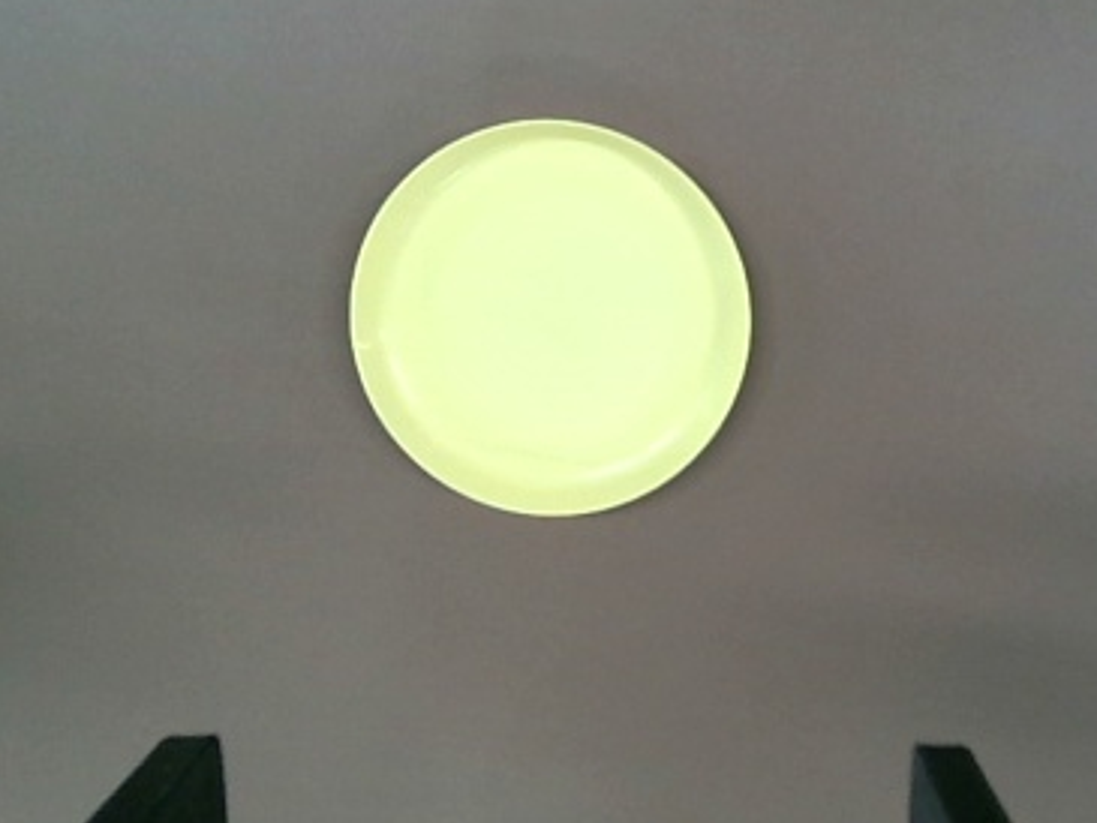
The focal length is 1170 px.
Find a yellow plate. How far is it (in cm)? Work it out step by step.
Pixel: (551, 286)
Edges: (353, 318), (749, 318)
Size in pixels = 749 - 353 = 396 px
Physical size ~ 18.6 cm
Depth = focal length * physical size / size in pixels = 1170 * 18.6 / 396 = 55.0 cm
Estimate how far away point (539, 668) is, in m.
0.588
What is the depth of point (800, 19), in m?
0.530
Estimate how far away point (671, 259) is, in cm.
54.3
